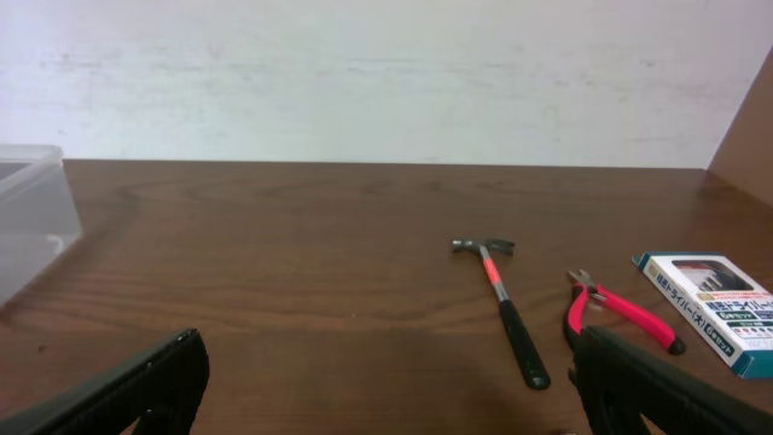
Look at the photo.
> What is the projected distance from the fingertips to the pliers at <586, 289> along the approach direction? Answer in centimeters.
22.6 centimeters
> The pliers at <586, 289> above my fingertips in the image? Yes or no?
Yes
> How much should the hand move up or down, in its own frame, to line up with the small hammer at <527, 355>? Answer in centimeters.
Down 14.6 centimeters
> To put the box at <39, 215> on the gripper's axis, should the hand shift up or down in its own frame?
Down
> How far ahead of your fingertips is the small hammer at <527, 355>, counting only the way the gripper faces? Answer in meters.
0.152 meters
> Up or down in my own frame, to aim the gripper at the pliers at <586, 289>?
Down
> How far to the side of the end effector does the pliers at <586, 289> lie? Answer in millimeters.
Right 184 millimeters
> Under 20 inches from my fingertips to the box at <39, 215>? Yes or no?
Yes
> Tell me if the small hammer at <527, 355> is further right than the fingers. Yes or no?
Yes
